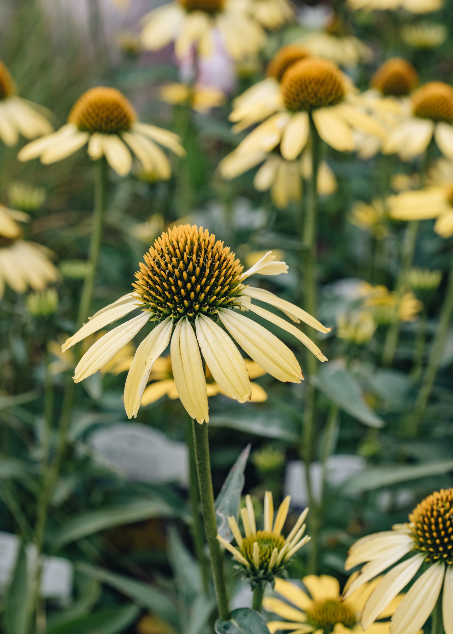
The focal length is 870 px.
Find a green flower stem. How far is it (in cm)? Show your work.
Location: (310, 333)
Edge pixels: (310, 115), (310, 571)
Apparent size = 571 − 115 = 456 px
Actual size ≈ 21.3 cm
Distance = focal length × actual size / apparent size = 870 × 21.3 / 456 = 40.6 cm
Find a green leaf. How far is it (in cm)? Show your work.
Location: (112, 519)
Edge pixels: (54, 536), (167, 504)
Apparent size = √((167 − 54)² + (536 − 504)²) = 117 px
Actual size ≈ 5.9 cm
Distance = focal length × actual size / apparent size = 870 × 5.9 / 117 = 43.9 cm
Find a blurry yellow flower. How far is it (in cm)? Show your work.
Location: (107, 135)
Edge pixels: (22, 148), (178, 142)
Apparent size = √((178 − 22)² + (148 − 142)²) = 156 px
Actual size ≈ 7.6 cm
Distance = focal length × actual size / apparent size = 870 × 7.6 / 156 = 42.4 cm
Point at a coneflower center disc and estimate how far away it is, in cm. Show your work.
Location: (188, 275)
Edge pixels: (133, 285), (242, 267)
Apparent size = √((242 − 133)² + (285 − 267)²) = 110 px
Actual size ≈ 3.6 cm
Distance = focal length × actual size / apparent size = 870 × 3.6 / 110 = 28.5 cm
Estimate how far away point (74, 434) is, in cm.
44.4
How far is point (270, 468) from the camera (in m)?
0.454
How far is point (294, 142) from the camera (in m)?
0.384
